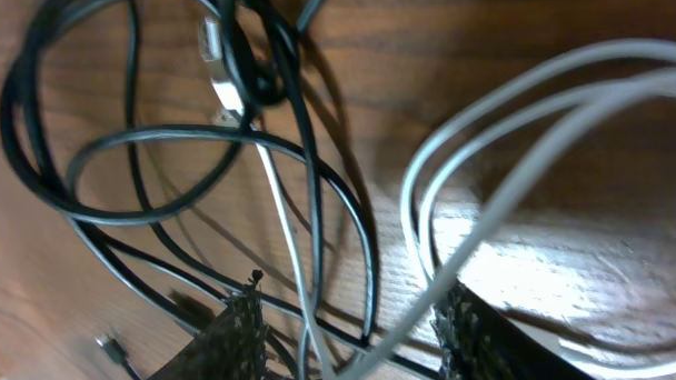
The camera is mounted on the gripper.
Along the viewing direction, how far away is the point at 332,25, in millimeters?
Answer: It's about 115 mm away.
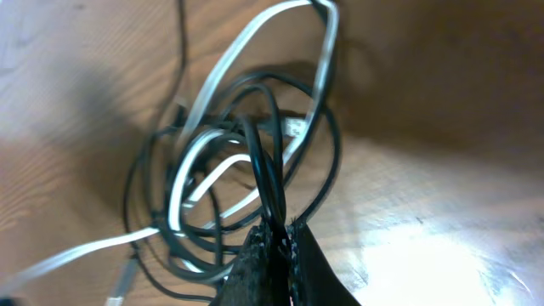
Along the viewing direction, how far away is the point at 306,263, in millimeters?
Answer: It's about 65 mm away.
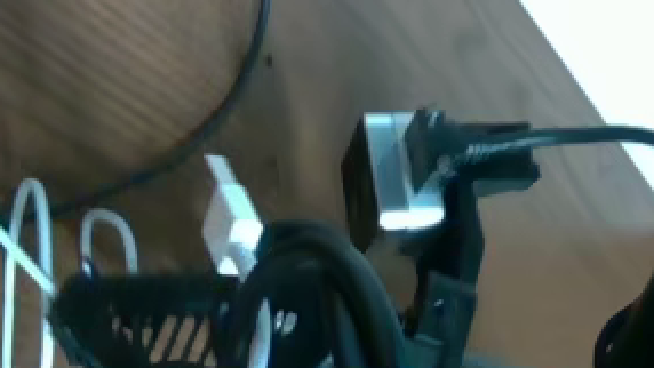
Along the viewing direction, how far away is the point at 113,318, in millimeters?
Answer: It's about 207 mm away.
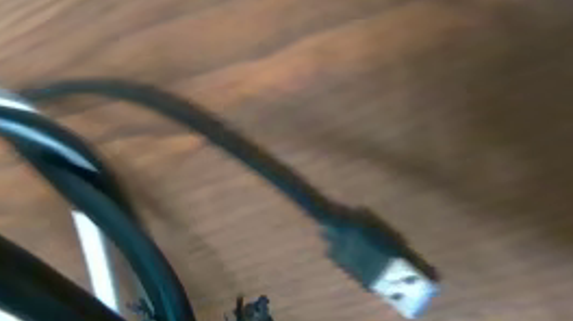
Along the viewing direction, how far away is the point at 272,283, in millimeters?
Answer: It's about 223 mm away.
